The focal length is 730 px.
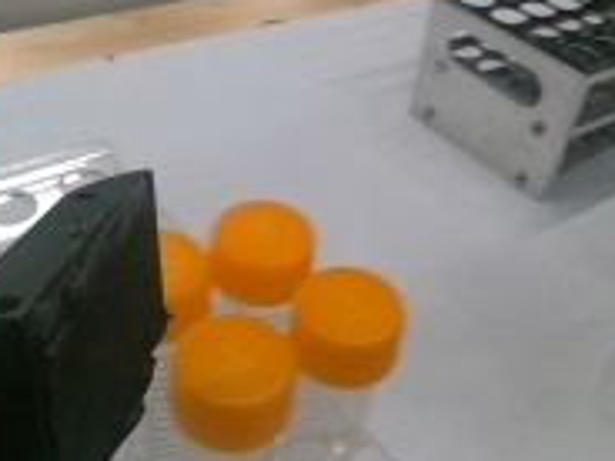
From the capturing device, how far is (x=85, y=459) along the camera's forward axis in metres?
0.076

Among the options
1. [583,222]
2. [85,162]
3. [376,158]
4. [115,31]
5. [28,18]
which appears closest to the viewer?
[85,162]

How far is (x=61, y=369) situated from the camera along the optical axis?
7.0cm

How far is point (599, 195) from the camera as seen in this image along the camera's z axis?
14.94 inches

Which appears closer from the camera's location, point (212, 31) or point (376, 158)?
point (376, 158)

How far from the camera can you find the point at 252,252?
0.139 metres

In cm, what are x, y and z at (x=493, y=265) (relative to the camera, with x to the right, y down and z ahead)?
(8.5, 1.6, 32.9)

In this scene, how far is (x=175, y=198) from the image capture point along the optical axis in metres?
0.345

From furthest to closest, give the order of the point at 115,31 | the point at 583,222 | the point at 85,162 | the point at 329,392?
the point at 115,31, the point at 583,222, the point at 85,162, the point at 329,392

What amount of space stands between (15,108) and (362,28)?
246mm

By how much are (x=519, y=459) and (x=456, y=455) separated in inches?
0.89

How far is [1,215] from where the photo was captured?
21.9 cm

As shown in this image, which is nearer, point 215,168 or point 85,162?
point 85,162

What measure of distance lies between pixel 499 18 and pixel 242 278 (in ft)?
0.917

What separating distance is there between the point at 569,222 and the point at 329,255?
129 millimetres

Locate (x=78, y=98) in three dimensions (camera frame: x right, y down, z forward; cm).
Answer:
(-12.6, -7.3, 40.5)

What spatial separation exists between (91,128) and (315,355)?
29.1cm

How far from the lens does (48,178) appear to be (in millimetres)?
234

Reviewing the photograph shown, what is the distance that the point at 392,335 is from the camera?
127 millimetres

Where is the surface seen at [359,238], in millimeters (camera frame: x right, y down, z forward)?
(24, 4, 334)

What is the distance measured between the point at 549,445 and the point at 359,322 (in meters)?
0.161

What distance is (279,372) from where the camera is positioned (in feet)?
0.385

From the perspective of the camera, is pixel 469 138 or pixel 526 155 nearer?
pixel 526 155
